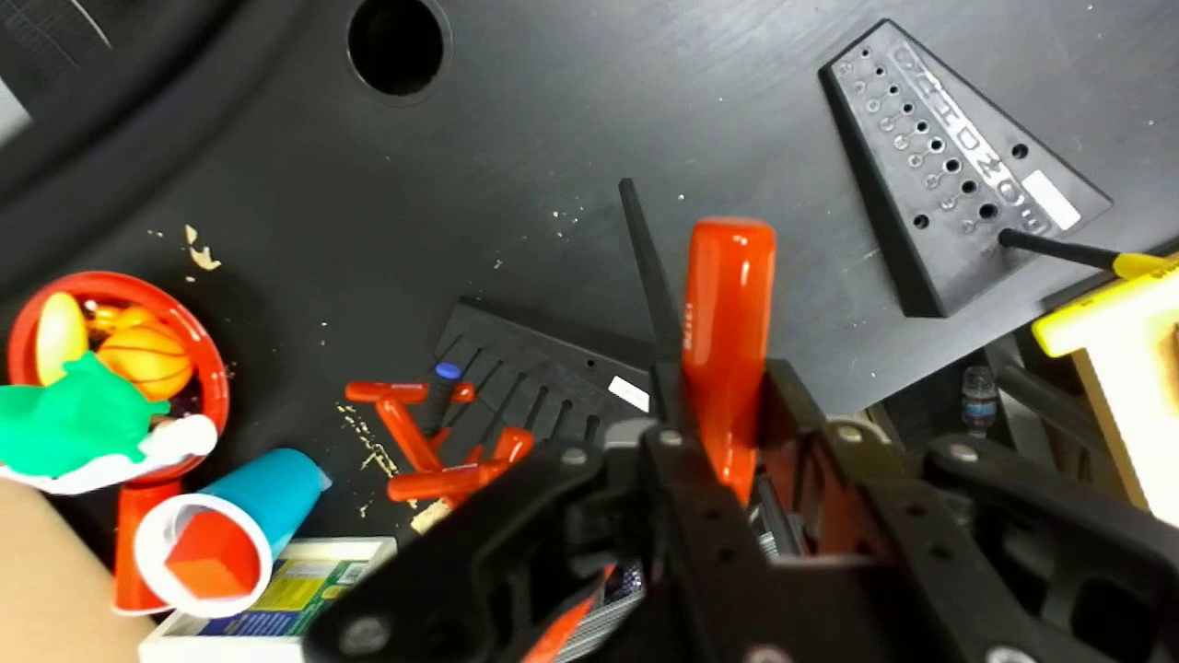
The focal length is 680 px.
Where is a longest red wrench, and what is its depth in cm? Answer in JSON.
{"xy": [730, 295], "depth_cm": 15.8}
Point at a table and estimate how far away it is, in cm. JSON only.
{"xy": [516, 166], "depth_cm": 52.2}
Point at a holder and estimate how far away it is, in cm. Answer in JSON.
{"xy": [553, 364], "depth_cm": 54.1}
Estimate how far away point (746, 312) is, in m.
0.16
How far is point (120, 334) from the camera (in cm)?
50.2
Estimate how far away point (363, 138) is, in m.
0.52
